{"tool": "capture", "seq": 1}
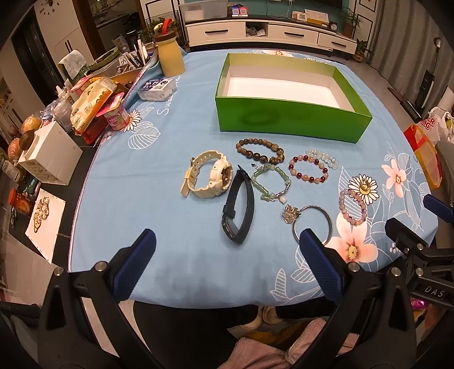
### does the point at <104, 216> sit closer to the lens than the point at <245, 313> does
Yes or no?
yes

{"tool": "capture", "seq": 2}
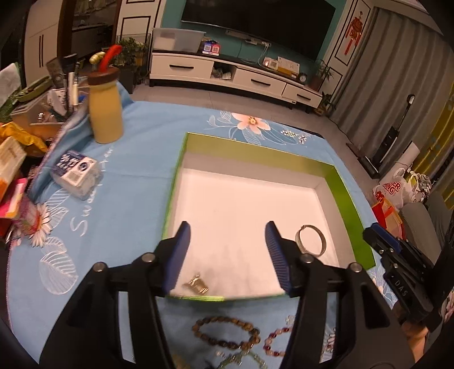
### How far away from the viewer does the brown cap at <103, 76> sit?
0.190 m

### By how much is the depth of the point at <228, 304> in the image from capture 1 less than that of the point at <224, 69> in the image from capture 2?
1.393 m

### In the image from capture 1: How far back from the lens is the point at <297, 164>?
0.258 m

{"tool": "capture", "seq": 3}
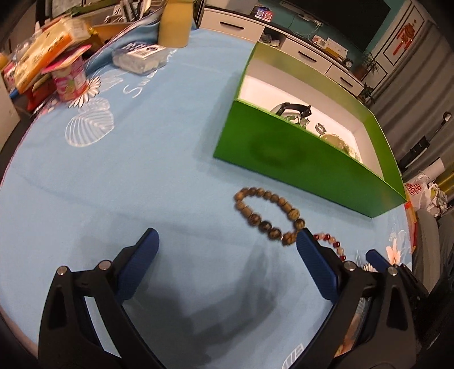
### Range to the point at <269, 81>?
0.272 m

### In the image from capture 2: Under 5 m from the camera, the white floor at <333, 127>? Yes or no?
yes

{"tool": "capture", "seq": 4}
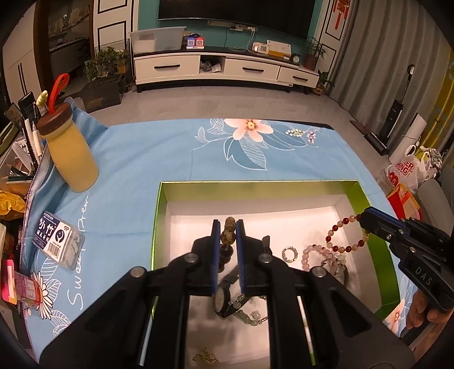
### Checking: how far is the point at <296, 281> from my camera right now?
0.066 m

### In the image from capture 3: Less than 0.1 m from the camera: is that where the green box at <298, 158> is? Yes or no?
no

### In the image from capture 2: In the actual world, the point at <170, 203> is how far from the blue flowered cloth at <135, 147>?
0.191 m

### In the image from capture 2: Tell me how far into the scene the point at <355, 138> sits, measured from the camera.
1.915 m

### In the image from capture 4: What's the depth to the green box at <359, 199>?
0.208 m

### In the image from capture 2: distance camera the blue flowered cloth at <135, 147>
0.289 m

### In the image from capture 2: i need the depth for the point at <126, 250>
0.174 m

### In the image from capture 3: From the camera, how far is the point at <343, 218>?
0.188 m

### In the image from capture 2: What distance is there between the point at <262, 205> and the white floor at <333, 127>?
2.511 m

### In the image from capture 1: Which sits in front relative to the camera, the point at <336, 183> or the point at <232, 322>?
the point at <336, 183>

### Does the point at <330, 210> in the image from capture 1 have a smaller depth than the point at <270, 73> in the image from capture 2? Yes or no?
yes

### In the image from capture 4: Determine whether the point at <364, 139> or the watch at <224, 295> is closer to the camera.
the watch at <224, 295>

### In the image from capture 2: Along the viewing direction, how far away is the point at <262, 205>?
0.277 m

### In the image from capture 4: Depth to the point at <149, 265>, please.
0.176 m

